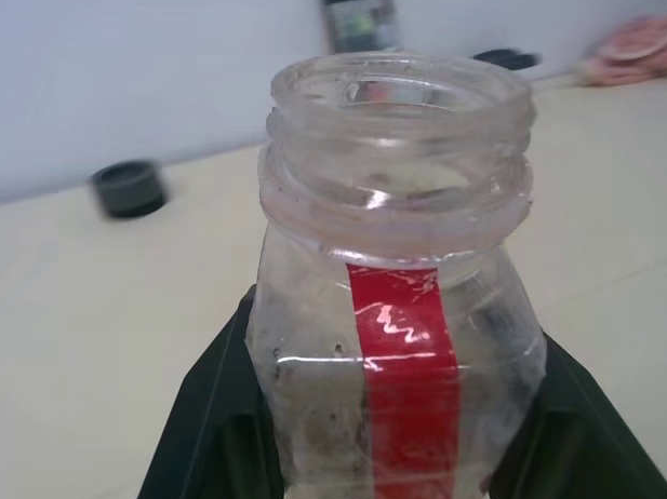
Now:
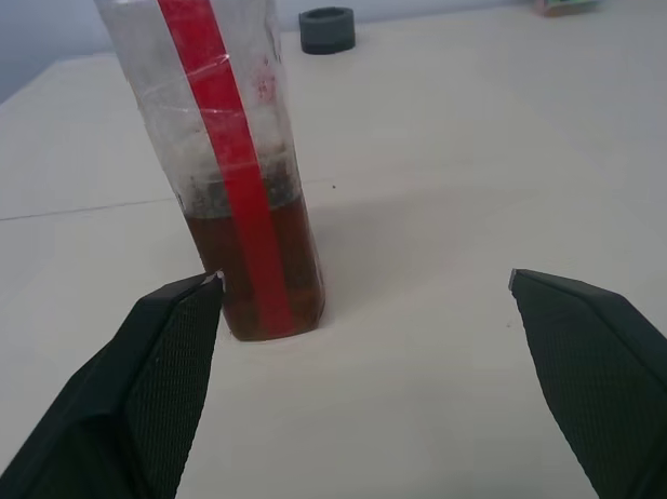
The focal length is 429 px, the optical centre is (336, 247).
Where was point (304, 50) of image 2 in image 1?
[109, 215]
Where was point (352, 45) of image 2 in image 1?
[163, 203]
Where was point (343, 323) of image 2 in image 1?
out of view
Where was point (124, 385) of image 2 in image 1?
on the gripper
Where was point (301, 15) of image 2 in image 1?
[94, 176]
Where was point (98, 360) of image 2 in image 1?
on the gripper
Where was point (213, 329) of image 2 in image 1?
on the gripper
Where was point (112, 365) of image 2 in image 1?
on the gripper
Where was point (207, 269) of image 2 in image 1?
out of view
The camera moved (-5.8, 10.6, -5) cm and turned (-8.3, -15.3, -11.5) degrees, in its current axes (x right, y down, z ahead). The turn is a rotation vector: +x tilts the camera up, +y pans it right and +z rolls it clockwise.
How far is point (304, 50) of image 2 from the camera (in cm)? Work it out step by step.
Same point in image 1: (109, 215)
Lens distortion: small
Without the rotation = (109, 215) rotated by (8.3, 15.3, 11.5) degrees = (252, 126)
Parallax in y = 126 - 50 = 76 px
Pixels from centre = 126 - 247 = -121 px
Depth = (focal length × move down - pixels from centre × move ahead) / parallax = (429 × 10.6 - (-121) × (-5)) / 76 = (4547.4 - 605) / 76 = 3942.4 / 76 = 51.9 cm
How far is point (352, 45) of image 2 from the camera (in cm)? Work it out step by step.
Same point in image 1: (163, 203)
Lens distortion: small
Without the rotation = (163, 203) rotated by (8.3, 15.3, 11.5) degrees = (300, 122)
Parallax in y = 122 - 45 = 77 px
Pixels from centre = 122 - 247 = -125 px
Depth = (focal length × move down - pixels from centre × move ahead) / parallax = (429 × 10.6 - (-125) × (-5)) / 77 = (4547.4 - 625) / 77 = 3922.4 / 77 = 50.9 cm
